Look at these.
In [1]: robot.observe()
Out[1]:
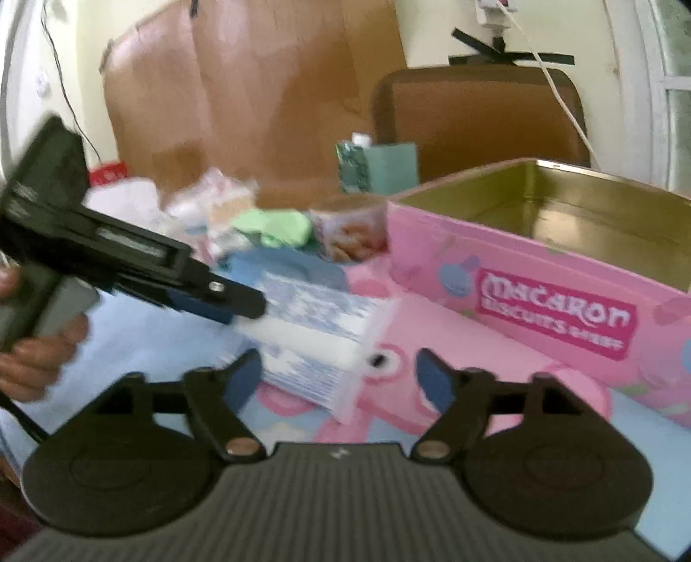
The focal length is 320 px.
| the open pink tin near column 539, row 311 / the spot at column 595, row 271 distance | 4.2 centimetres |
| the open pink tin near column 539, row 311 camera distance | 15.4 centimetres |
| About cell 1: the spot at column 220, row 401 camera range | 7.4 centimetres |
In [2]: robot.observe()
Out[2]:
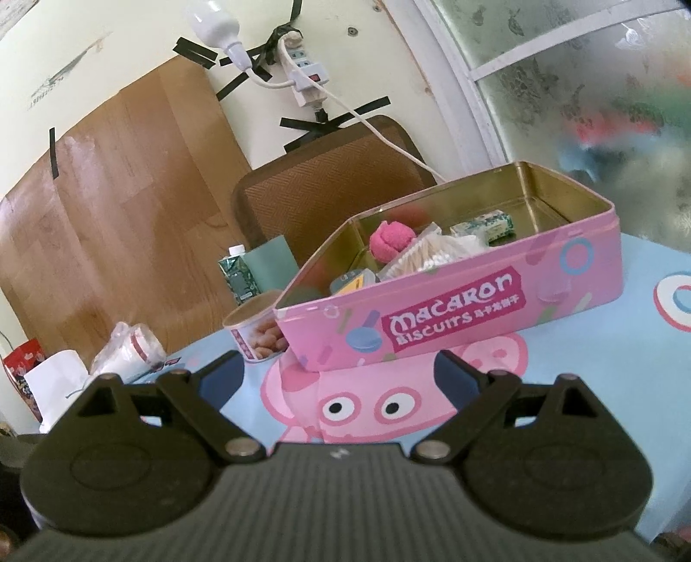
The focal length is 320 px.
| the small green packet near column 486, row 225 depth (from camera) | 35.7 centimetres |
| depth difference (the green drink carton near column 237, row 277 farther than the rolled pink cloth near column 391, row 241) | 11.5 centimetres |
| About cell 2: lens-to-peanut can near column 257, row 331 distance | 34.6 centimetres |
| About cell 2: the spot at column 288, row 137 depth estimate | 56.8 centimetres |
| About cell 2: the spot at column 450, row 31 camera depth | 47.5 centimetres |
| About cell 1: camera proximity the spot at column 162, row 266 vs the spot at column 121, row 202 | The spot at column 162, row 266 |
